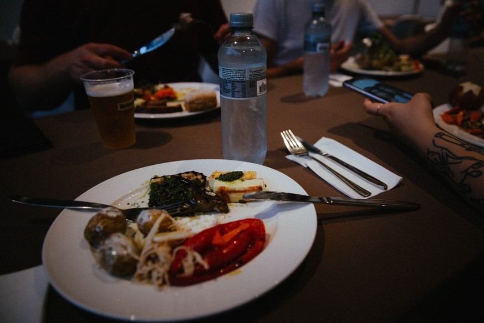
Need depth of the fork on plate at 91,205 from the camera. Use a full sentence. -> The camera is separated from the fork on plate at 91,205 by 38.2 centimetres.
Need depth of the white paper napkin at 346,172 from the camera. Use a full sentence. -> The camera is separated from the white paper napkin at 346,172 by 47.3 centimetres.
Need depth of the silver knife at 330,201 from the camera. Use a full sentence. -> The camera is separated from the silver knife at 330,201 by 38.1 centimetres.
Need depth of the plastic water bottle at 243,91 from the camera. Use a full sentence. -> The camera is separated from the plastic water bottle at 243,91 by 43.8 centimetres.
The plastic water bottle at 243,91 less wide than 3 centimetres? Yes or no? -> no
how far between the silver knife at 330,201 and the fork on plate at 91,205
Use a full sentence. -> The distance separating the silver knife at 330,201 and the fork on plate at 91,205 is roughly 24.7 centimetres.
